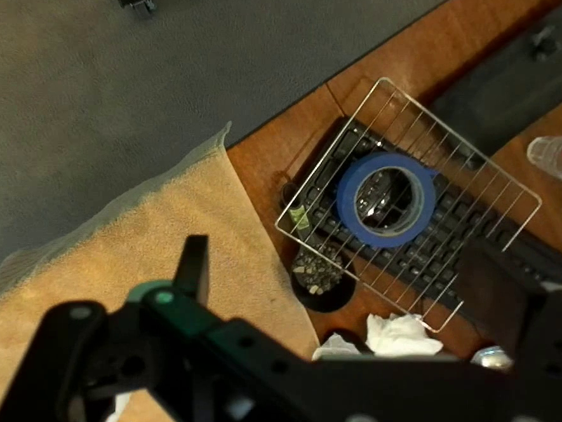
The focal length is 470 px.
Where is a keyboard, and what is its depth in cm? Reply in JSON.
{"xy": [422, 262], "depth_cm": 58.5}
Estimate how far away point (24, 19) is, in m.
1.240
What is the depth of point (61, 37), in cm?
125.8
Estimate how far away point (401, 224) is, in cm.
54.3
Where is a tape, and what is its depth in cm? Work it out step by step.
Position in the image: (388, 237)
Edges: (336, 200), (435, 200)
Size in pixels = 435 - 336 = 99 px
Actual size ≈ 11.0 cm
Depth = focal length * actual size / size in pixels = 470 * 11.0 / 99 = 52.2 cm
